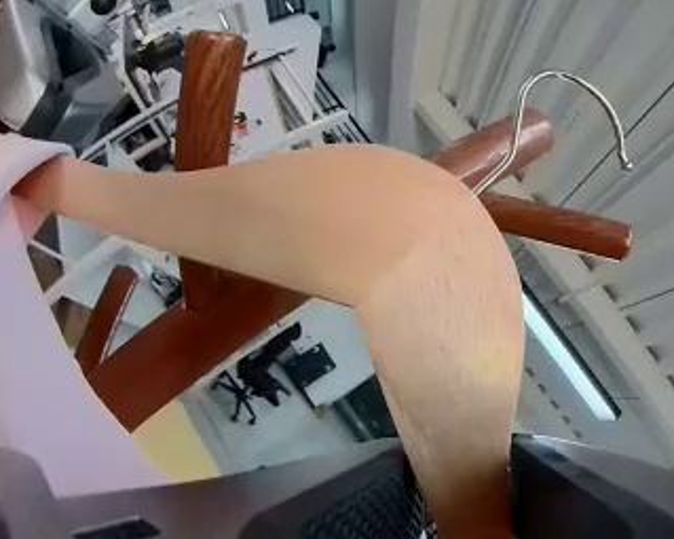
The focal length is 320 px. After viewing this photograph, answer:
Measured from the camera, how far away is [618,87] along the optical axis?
826 mm

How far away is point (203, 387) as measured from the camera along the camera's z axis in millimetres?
3520

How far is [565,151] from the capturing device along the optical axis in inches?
49.26

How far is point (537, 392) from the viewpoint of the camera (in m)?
2.970

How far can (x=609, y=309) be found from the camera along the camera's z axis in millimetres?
1336

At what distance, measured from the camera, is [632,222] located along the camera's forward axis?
1.030 m

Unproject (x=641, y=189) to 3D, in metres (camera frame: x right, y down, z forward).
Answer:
(1.252, -0.375, 0.914)

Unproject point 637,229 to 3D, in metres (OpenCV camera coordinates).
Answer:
(1.354, -0.206, 1.023)

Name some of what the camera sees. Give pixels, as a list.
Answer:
- wooden hanger (400, 244)
- peg (556, 231)

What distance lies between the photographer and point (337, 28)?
7.846 meters

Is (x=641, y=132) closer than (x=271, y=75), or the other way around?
(x=641, y=132)

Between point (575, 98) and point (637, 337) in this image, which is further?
point (637, 337)

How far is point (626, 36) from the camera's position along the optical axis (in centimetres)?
69.0

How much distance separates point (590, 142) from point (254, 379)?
3.729 metres

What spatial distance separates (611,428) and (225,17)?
997.6 centimetres

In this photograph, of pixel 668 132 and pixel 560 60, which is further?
pixel 560 60

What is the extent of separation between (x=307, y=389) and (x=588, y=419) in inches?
180.17

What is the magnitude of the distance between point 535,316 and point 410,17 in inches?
76.06
